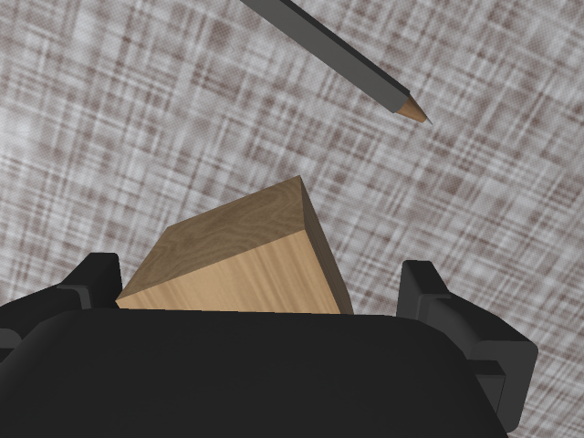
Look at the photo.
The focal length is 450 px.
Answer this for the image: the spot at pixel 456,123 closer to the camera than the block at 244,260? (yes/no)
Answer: No.
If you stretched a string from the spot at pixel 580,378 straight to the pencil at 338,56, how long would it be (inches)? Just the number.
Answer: 7.3
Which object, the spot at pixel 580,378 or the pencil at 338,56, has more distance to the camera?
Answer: spot at pixel 580,378
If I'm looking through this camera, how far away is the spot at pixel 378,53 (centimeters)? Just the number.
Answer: 15.9
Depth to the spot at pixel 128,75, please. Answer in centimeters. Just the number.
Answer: 16.1
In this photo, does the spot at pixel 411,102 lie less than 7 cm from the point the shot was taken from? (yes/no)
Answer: No.
